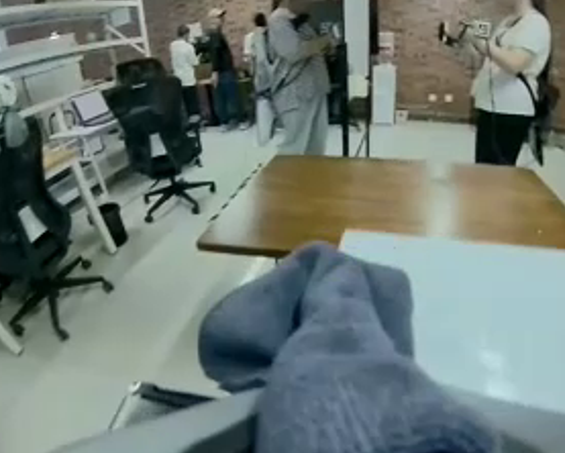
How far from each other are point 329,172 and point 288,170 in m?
0.143

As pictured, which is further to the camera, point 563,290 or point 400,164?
point 400,164

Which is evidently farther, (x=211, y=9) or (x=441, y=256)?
(x=211, y=9)

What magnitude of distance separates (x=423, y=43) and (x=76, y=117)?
13.109ft

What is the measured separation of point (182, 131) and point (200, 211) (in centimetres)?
60.0

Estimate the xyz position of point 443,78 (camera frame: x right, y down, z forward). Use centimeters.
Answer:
(211.4, -203.8, 353.7)

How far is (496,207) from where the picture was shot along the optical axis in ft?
2.277

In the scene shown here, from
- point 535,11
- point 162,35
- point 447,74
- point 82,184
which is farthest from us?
point 162,35

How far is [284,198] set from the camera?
0.858 metres

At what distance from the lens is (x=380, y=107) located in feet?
12.594

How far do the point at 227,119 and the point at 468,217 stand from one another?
13.606 ft

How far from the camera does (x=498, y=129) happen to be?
1.218 meters

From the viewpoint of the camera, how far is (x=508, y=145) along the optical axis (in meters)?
1.229

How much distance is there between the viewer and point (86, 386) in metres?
1.179

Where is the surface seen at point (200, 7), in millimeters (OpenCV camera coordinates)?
(-1348, -3320, 4143)

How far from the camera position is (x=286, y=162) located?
1103 mm

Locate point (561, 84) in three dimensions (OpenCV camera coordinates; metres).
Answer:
(3.666, -1.975, 2.865)

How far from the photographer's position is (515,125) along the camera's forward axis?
1.161 metres

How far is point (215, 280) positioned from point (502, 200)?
1.427 meters

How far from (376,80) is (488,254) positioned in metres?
4.161

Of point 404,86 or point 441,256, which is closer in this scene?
point 441,256

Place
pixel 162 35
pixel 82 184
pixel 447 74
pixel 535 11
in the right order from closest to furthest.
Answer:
1. pixel 535 11
2. pixel 82 184
3. pixel 447 74
4. pixel 162 35

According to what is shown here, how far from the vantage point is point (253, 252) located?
683 millimetres
